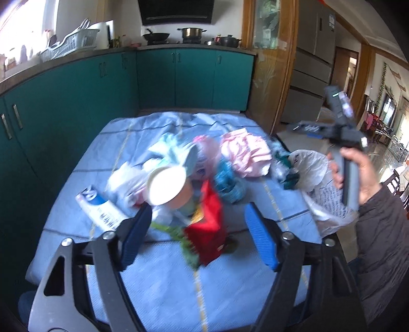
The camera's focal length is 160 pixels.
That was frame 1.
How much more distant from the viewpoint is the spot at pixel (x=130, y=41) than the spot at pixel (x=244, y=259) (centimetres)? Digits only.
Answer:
122.7
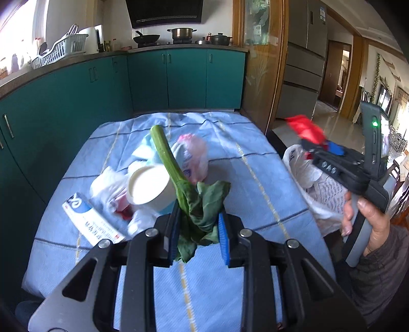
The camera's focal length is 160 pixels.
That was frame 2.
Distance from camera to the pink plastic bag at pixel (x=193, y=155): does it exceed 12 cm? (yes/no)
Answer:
yes
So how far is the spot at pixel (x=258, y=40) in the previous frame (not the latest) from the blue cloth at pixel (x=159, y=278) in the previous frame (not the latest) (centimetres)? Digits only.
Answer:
193.5
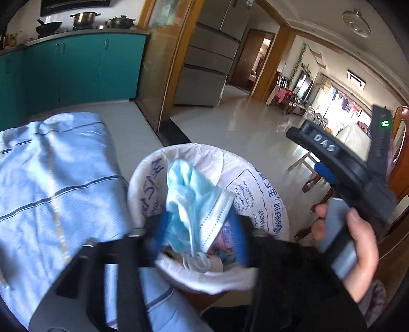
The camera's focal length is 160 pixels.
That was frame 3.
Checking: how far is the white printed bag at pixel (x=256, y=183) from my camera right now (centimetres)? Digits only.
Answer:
32.3
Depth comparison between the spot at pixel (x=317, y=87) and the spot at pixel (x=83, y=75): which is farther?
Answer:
spot at pixel (x=317, y=87)
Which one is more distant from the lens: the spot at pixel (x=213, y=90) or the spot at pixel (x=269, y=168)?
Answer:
spot at pixel (x=213, y=90)
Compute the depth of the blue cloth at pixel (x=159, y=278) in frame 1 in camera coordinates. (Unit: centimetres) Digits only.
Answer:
15.5
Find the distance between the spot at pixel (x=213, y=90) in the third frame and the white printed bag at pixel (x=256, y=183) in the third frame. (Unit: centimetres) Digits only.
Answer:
174.1
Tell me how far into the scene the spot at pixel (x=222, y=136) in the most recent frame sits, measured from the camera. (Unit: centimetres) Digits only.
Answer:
147.0
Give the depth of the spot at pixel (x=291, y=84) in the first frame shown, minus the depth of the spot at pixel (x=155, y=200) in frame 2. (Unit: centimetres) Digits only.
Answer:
120.9
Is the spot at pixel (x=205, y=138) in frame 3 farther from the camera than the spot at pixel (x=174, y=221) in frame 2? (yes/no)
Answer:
yes
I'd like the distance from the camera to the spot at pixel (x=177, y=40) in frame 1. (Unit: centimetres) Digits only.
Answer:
146.0
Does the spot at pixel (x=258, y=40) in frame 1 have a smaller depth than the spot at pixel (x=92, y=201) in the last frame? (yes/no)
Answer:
no
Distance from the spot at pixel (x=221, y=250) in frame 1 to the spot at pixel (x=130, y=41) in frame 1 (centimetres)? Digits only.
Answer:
227.3
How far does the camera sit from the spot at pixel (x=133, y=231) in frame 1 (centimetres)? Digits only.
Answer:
7.8
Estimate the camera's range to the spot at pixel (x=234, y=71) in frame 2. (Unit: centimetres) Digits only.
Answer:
143.3
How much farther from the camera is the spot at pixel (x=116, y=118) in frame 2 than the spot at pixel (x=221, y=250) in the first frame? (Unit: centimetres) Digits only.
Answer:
99.9
